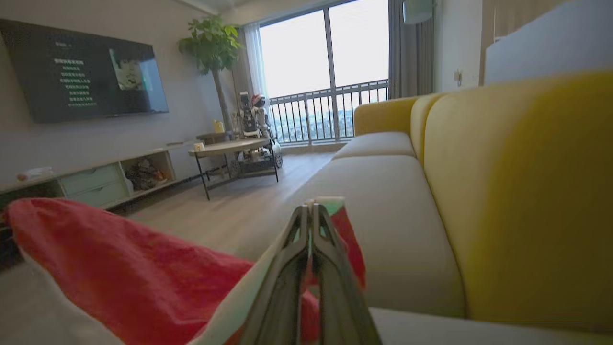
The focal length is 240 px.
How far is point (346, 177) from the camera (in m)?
1.11
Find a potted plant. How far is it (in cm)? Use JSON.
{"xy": [211, 44], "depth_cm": 306.8}
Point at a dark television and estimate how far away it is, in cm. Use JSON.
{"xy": [88, 74], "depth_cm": 202.5}
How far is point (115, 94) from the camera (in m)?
2.25
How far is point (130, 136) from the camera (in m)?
2.46
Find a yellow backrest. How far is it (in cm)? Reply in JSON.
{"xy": [518, 152], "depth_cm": 35.2}
